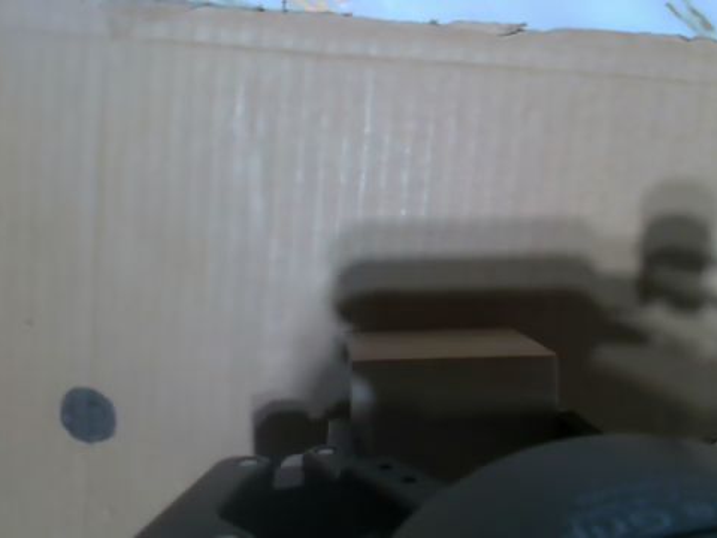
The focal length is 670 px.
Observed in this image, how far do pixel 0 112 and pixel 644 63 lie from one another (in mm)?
237

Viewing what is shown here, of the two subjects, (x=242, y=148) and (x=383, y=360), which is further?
(x=242, y=148)

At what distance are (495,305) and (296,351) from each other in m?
0.078

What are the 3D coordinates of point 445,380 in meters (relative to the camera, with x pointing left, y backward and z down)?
(-0.023, -0.177, 0.029)

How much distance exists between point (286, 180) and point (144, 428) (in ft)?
0.363

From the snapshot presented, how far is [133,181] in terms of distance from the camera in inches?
9.90

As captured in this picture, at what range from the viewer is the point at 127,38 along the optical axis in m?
0.246

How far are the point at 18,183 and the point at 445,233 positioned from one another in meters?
0.161

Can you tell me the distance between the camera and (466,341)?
0.677 ft

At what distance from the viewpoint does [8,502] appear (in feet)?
0.859

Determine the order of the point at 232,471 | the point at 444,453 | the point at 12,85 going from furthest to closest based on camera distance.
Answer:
the point at 12,85 → the point at 444,453 → the point at 232,471

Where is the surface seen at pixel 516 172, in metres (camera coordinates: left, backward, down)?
(-0.058, -0.253, -0.036)

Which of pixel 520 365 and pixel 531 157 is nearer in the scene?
pixel 520 365

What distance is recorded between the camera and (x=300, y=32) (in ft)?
0.812

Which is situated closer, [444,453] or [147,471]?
[444,453]

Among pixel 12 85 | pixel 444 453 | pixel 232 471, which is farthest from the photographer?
pixel 12 85

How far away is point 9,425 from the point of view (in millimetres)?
259

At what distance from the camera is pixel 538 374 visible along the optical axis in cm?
17.7

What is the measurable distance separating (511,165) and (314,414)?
0.396ft

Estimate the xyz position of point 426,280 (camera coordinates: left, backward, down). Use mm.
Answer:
(-26, -257, 4)

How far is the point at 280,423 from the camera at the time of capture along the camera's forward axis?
0.857 ft

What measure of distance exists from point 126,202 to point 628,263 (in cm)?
19.0

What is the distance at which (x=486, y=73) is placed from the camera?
0.820 feet
